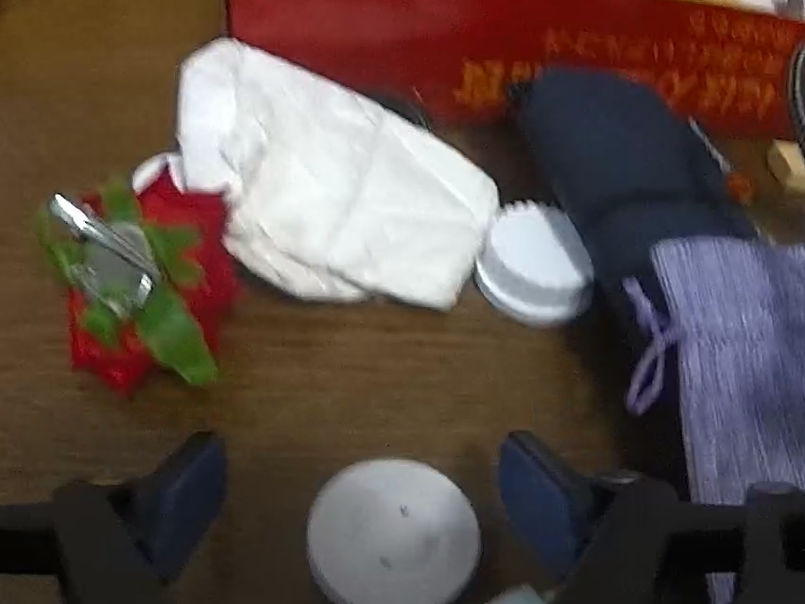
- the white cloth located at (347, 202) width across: 10 centimetres
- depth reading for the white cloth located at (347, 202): 22 centimetres
